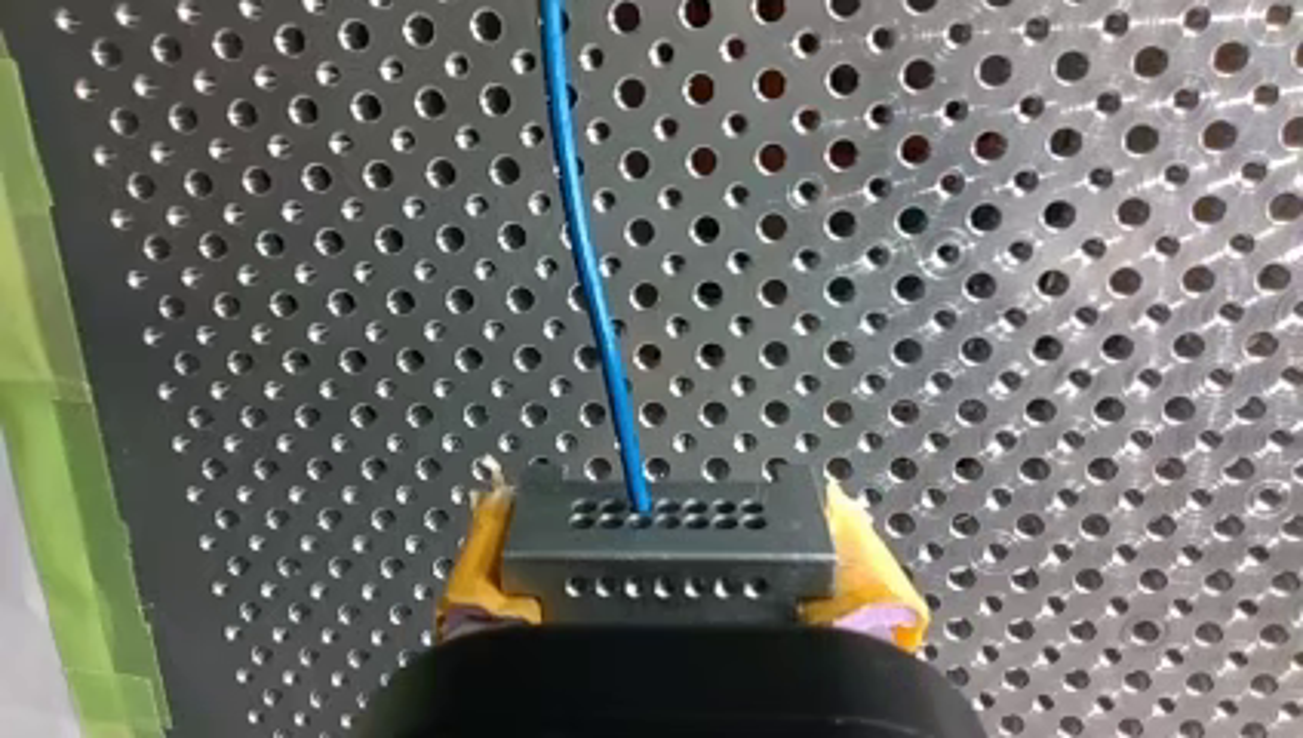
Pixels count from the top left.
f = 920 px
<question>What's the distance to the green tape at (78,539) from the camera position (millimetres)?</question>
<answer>354 mm</answer>
